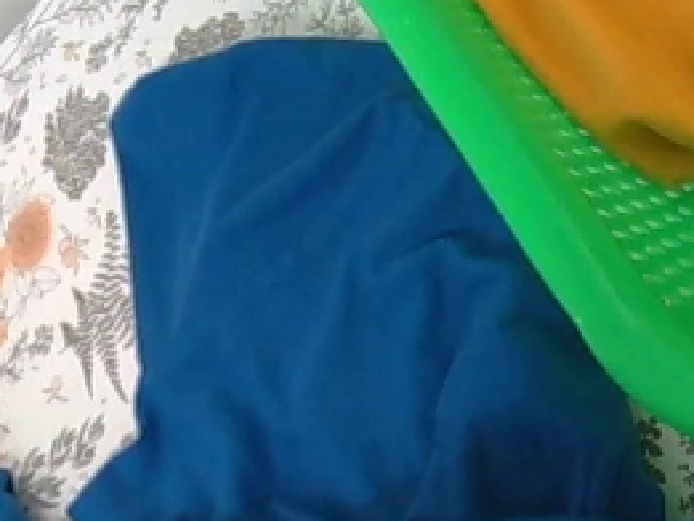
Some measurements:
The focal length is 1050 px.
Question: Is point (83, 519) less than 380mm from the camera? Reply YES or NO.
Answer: NO

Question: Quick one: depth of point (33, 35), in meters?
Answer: 0.606m

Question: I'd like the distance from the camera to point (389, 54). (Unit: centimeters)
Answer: 41.3cm

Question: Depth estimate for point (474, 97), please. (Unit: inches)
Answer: 11.3in

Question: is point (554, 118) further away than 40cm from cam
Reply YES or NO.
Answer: NO

